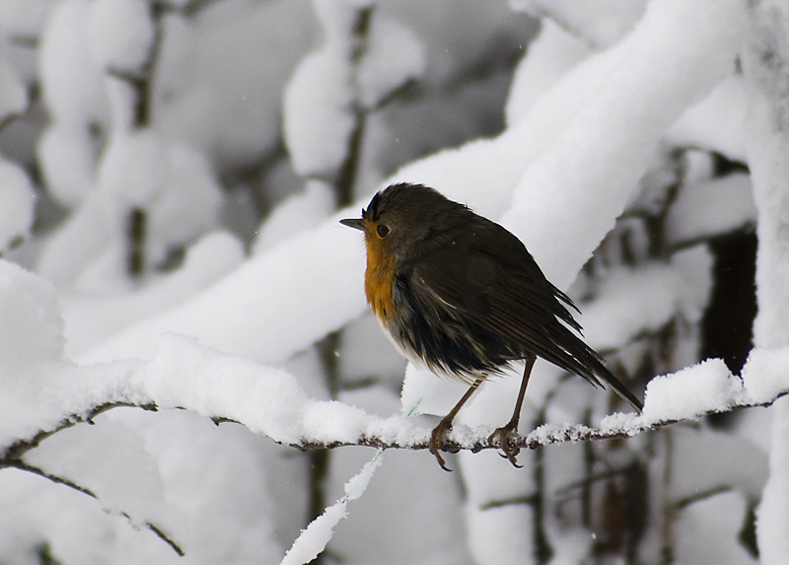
1. More than 100mm wide: is that true of the robin? Answer yes or no.
no
2. How far does the camera sit from the robin? I need it in millimetres. Roughly is fine. Leave out the unit.
410
3. Longest visible extent of the robin? I need it in millimetres. Roughly is fine. Leave out the unit.
127
